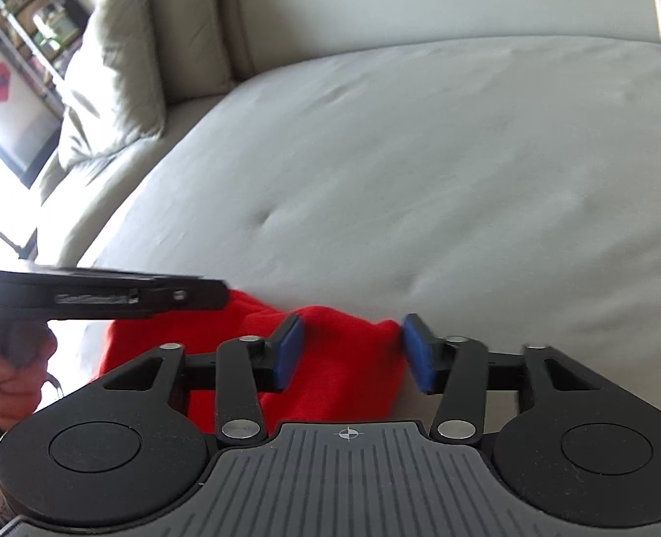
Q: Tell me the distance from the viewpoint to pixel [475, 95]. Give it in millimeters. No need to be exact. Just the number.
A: 282
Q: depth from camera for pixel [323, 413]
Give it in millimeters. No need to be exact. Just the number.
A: 132
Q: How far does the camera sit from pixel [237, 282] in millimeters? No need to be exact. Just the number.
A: 288
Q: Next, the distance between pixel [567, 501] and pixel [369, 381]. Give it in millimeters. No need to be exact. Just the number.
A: 100
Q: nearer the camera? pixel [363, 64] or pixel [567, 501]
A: pixel [567, 501]
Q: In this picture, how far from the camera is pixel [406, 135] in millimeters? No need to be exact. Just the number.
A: 294
